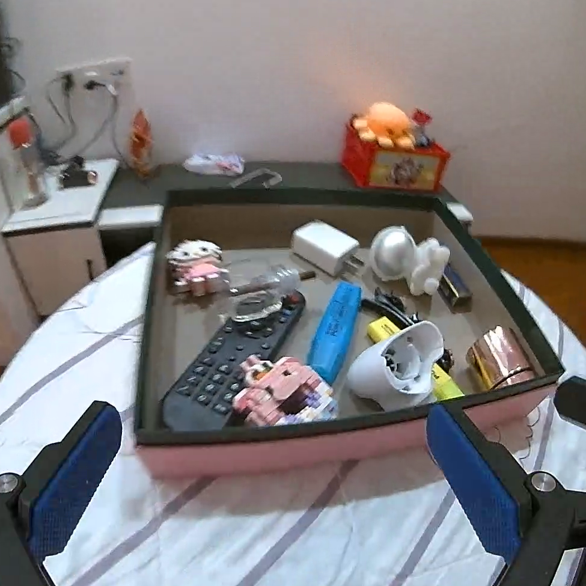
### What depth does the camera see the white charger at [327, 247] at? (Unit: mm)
approx. 324 mm

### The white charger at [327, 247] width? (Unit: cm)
approx. 5.5 cm

